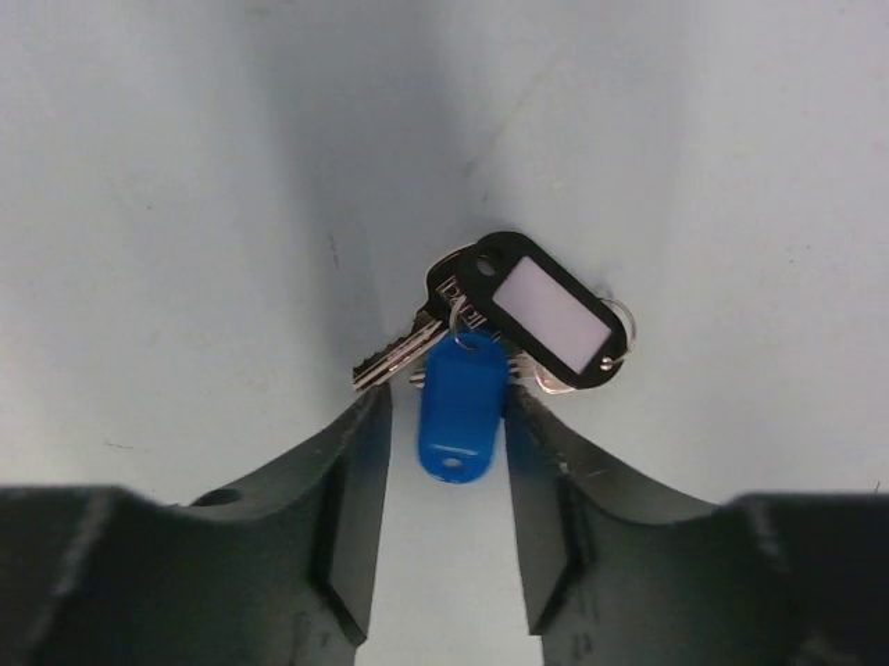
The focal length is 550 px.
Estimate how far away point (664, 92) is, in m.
0.126
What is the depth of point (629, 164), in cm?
13.2
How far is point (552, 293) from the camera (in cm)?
13.7
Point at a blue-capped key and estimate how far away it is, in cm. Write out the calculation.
Position in the image: (467, 368)
Opposite edges: (451, 482), (473, 333)
Size in pixels = sqrt((473 - 451)^2 + (482 - 333)^2) = 151 px
Real size: about 4.1 cm
Depth = focal length * real size / size in pixels = 550 * 4.1 / 151 = 14.9 cm
